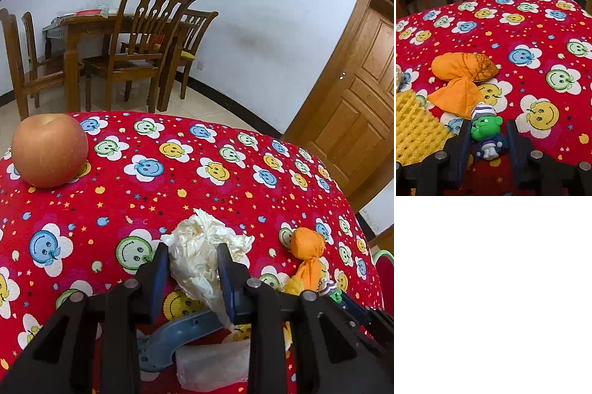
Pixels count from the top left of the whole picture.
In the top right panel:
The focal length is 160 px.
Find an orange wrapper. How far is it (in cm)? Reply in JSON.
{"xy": [462, 74], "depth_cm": 14.1}
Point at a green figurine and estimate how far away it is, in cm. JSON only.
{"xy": [486, 129], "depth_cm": 10.9}
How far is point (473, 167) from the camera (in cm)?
10.8
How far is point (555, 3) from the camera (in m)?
0.25
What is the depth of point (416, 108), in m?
0.12
